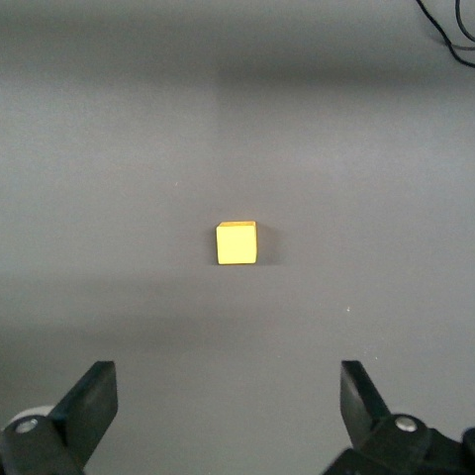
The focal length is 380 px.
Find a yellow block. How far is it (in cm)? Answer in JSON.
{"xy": [236, 235], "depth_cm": 50.2}
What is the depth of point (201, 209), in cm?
55.0
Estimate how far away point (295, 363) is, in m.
0.58
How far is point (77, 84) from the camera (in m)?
0.53
